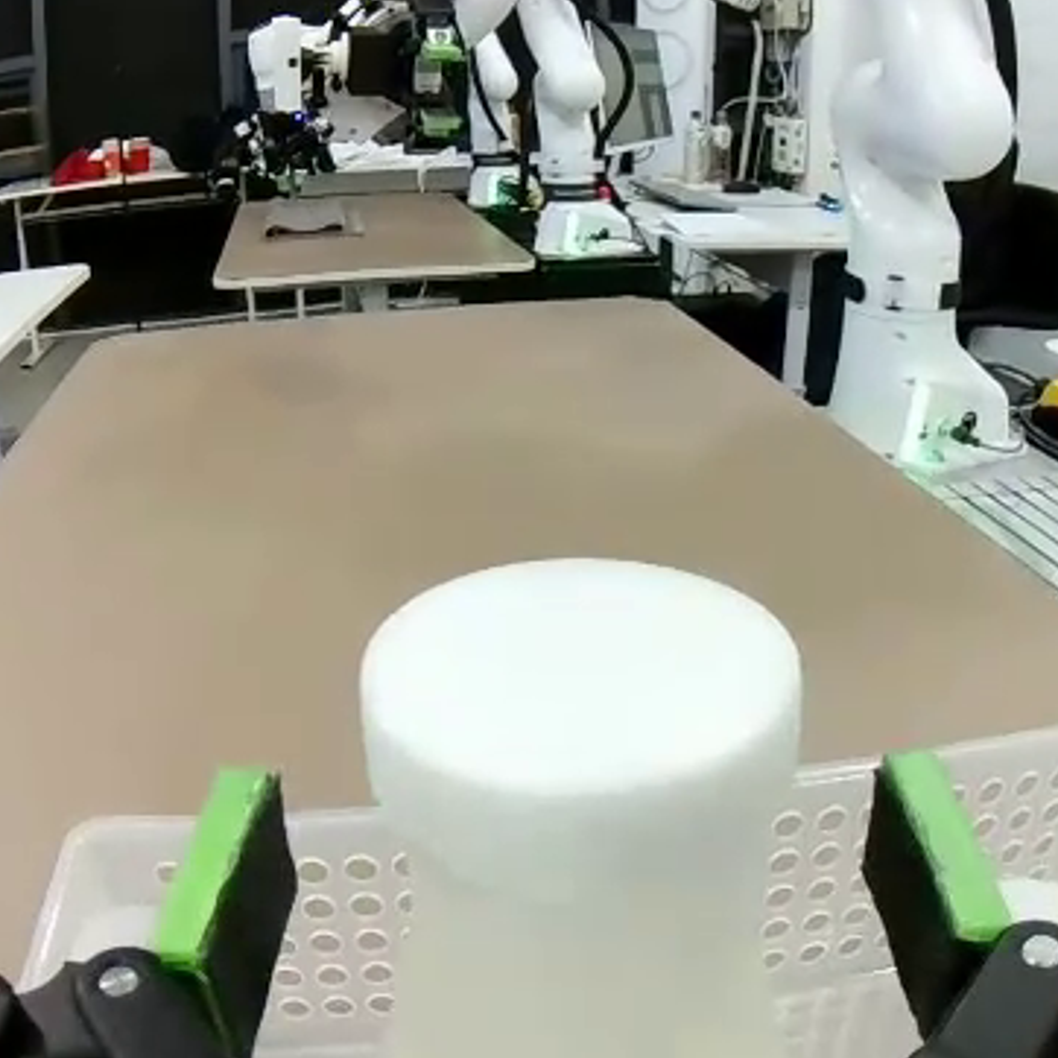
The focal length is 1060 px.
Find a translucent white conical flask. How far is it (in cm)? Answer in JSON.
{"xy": [585, 723], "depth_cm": 11.3}
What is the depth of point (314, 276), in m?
1.821
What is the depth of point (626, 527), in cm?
57.6
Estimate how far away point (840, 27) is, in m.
4.551
